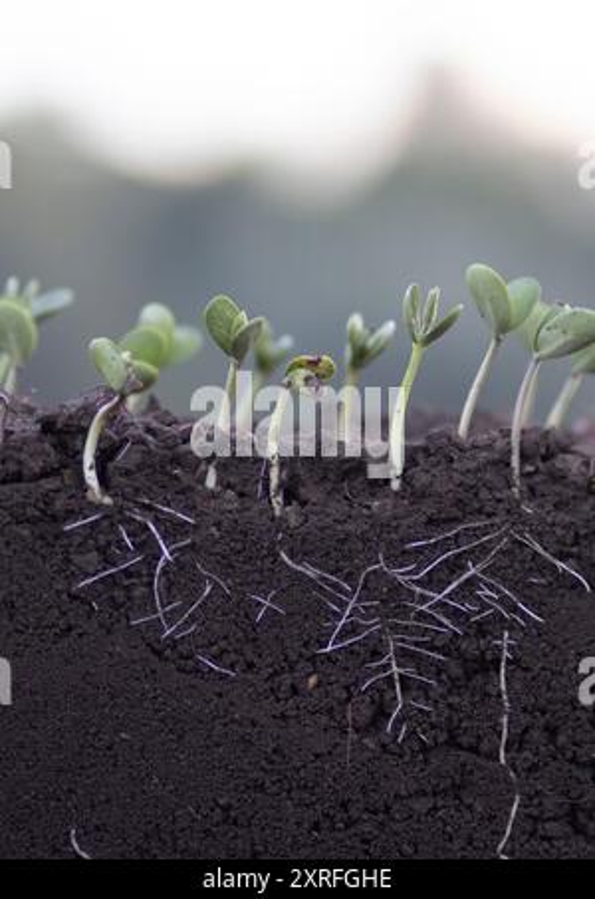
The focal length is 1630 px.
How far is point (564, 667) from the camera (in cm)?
42.0
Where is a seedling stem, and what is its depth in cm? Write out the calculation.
Location: (403, 415)
Opposite edges: (393, 489), (415, 344)
Size in pixels = √((415 - 393)² + (489 - 344)²) = 147 px
True size ≈ 3.9 cm
Distance = focal length · true size / size in pixels = 1630 · 3.9 / 147 = 43.2 cm
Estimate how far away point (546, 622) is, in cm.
42.1
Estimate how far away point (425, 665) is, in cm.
42.1
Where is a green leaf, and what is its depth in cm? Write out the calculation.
Location: (490, 298)
Opposite edges: (476, 264), (504, 332)
Size in pixels = √((504 - 476)² + (332 - 264)²) = 74 px
True size ≈ 1.9 cm
Distance = focal length · true size / size in pixels = 1630 · 1.9 / 74 = 41.9 cm
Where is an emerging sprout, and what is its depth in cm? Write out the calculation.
Location: (421, 342)
Opposite edges: (393, 489), (431, 290)
Size in pixels = √((431 - 393)² + (489 - 290)²) = 203 px
True size ≈ 5.3 cm
Distance = focal length · true size / size in pixels = 1630 · 5.3 / 203 = 42.6 cm
